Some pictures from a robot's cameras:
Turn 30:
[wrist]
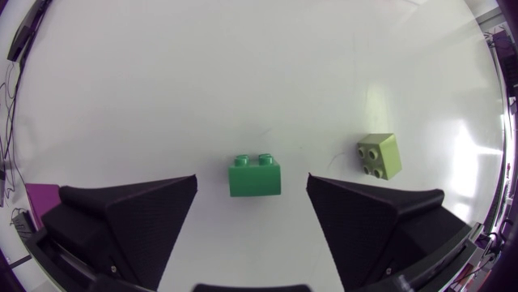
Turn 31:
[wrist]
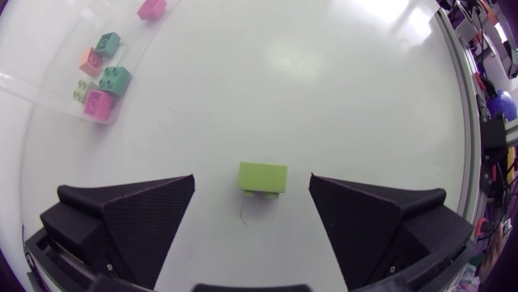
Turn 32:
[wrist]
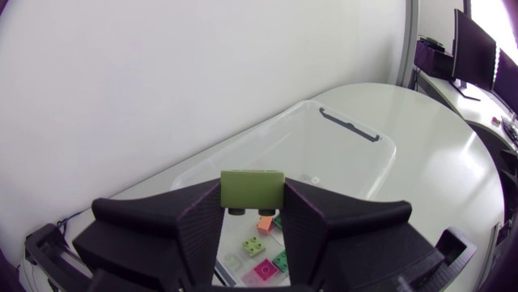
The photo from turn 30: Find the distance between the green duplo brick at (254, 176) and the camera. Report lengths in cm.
10.8
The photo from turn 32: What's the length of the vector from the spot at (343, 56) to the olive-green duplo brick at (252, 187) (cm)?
79.1
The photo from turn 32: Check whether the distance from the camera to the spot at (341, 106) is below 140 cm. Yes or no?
Yes
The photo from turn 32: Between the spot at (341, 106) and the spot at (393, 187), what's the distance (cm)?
35.1
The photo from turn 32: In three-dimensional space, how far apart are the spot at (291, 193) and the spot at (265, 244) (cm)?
28.1
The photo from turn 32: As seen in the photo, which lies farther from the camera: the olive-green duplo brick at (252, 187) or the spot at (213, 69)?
spot at (213, 69)
